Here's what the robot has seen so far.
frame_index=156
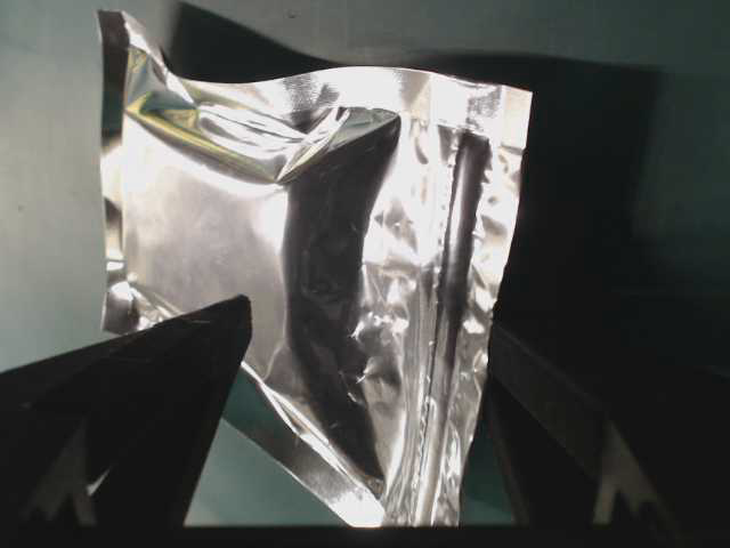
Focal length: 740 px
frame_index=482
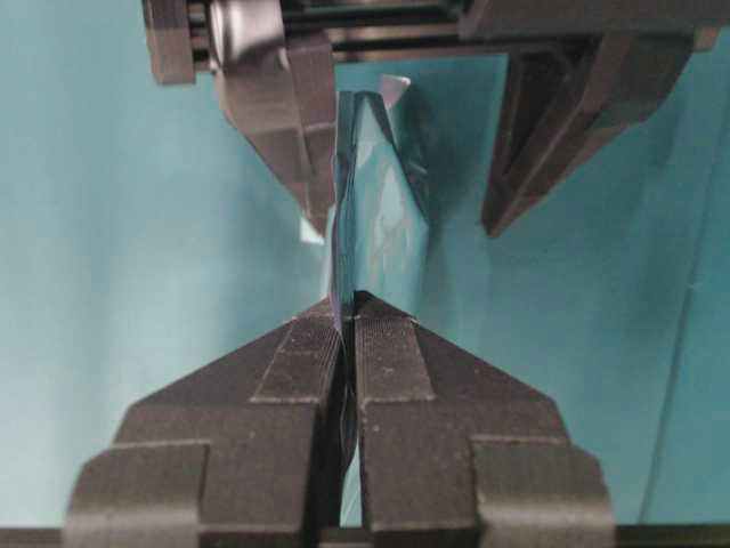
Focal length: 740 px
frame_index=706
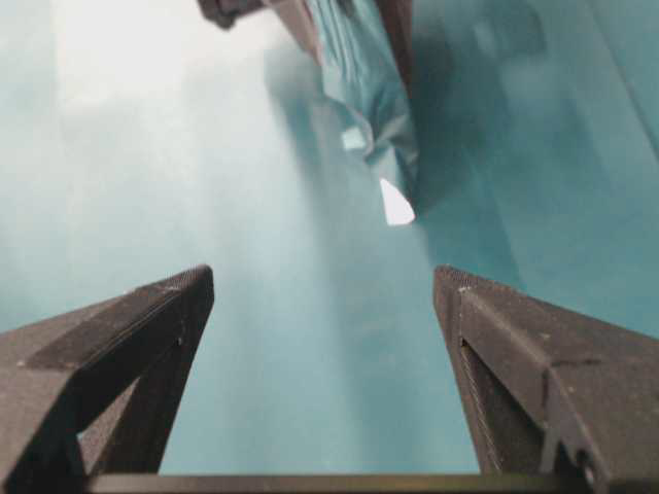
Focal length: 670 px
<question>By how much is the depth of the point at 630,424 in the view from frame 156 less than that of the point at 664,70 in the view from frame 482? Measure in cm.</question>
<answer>7.1</answer>
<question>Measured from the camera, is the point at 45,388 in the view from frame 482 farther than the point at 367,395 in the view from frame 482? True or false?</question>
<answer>True</answer>
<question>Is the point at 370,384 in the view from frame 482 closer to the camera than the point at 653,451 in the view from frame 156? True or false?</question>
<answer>False</answer>
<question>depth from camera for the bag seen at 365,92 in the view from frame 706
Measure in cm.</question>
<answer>24.7</answer>
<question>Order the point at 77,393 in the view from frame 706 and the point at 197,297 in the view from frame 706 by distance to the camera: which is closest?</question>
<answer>point at 77,393 in the view from frame 706</answer>
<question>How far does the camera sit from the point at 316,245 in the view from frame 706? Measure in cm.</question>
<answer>37.7</answer>
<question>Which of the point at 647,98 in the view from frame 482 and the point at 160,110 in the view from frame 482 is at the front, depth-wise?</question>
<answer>point at 647,98 in the view from frame 482</answer>
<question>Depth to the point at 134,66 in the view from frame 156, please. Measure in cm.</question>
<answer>23.1</answer>
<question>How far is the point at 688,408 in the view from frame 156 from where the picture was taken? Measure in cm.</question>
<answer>8.7</answer>
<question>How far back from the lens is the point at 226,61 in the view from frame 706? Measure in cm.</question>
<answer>42.7</answer>
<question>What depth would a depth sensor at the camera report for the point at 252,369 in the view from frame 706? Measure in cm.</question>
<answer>36.3</answer>
